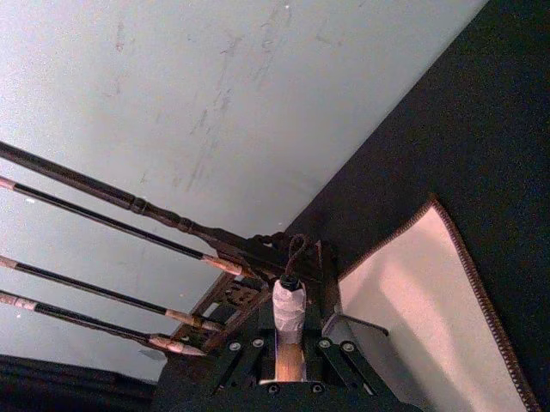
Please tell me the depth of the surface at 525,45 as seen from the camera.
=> 24.4 cm.
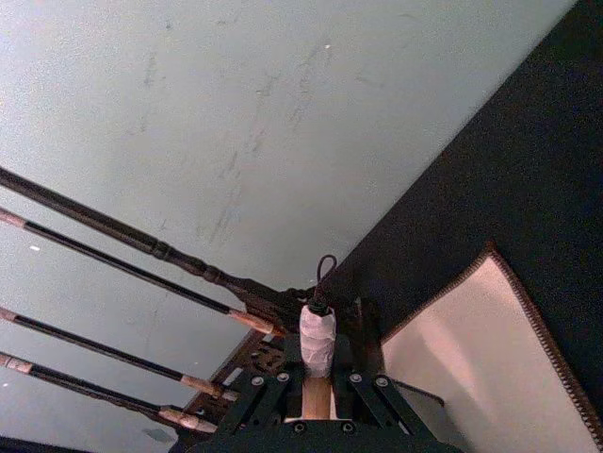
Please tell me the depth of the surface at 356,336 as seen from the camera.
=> 31.8 cm.
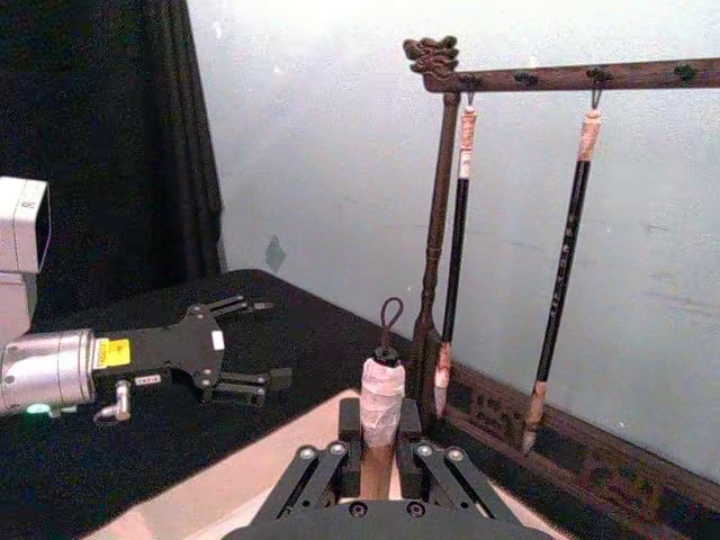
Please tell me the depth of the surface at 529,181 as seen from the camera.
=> 46.0 cm.
